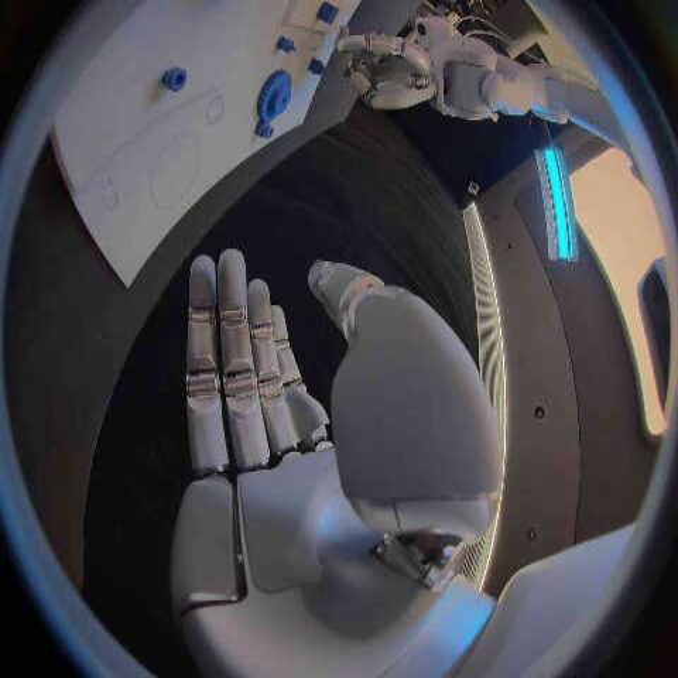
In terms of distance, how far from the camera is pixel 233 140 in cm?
17.3

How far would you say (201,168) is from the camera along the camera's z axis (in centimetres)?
15.2

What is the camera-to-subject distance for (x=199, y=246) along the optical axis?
0.253 meters

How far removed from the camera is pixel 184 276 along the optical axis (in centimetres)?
23.5

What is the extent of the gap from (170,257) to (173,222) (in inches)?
2.23

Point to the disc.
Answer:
(271, 96)

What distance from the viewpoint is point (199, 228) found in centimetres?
23.6

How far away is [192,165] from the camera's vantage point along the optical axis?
137 mm

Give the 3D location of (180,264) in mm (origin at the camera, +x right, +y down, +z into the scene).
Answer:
(-236, -89, 226)

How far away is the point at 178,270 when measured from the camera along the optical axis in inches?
8.95

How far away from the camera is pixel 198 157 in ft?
0.448

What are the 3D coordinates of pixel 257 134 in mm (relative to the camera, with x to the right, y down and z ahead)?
(-111, -237, 203)
